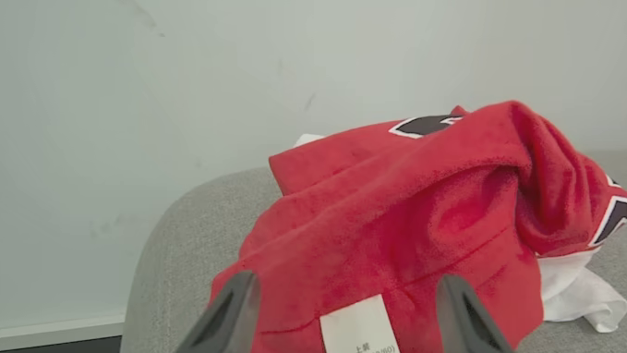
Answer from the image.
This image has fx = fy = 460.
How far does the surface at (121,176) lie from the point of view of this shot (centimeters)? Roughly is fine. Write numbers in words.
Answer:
Fifty-one centimetres.
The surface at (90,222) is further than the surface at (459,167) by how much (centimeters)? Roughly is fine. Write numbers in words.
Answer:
Thirty-eight centimetres.
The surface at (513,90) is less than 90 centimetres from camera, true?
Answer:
Yes.
